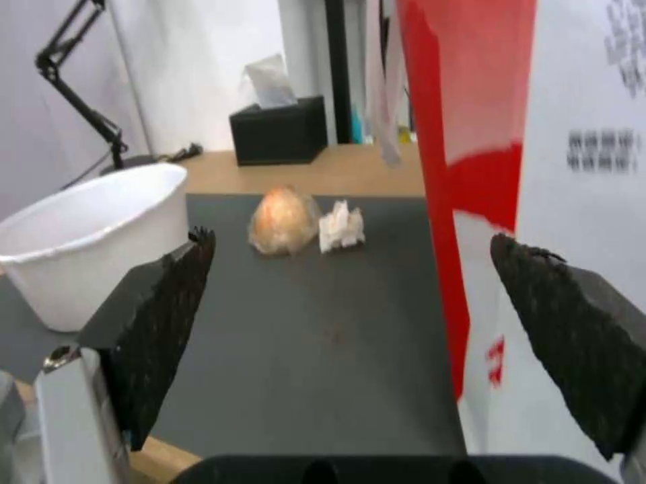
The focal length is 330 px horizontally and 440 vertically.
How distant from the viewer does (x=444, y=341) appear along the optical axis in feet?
1.00

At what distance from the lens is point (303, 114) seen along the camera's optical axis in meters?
0.72

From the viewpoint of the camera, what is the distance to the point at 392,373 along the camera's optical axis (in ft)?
0.94

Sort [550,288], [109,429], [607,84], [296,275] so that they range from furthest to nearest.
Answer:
[296,275] > [607,84] > [550,288] > [109,429]

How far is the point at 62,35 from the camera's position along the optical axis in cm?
79.9

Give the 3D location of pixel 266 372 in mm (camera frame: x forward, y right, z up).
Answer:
(308, -55, -92)

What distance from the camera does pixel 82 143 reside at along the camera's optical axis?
1.09 meters

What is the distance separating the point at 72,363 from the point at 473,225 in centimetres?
16.6

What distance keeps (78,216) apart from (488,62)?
1.821 ft

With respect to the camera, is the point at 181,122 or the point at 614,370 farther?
the point at 181,122

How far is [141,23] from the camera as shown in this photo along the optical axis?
3.064 ft

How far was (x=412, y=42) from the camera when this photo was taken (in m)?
0.20

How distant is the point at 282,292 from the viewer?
0.39 metres

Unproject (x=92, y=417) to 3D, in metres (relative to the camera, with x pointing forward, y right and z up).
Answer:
(0.059, -0.042, -0.024)

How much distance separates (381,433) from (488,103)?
0.19 meters

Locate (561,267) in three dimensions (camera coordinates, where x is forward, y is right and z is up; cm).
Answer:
(9.2, 6.7, -0.5)

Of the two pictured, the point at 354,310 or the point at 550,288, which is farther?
the point at 354,310

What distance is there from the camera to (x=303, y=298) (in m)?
0.38

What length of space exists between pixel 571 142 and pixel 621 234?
0.03 meters

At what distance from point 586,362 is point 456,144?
0.11 metres

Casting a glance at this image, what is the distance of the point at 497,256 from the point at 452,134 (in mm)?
72

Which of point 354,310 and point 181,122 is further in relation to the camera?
point 181,122

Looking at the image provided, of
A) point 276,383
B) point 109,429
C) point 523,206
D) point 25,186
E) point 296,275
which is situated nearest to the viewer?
point 109,429
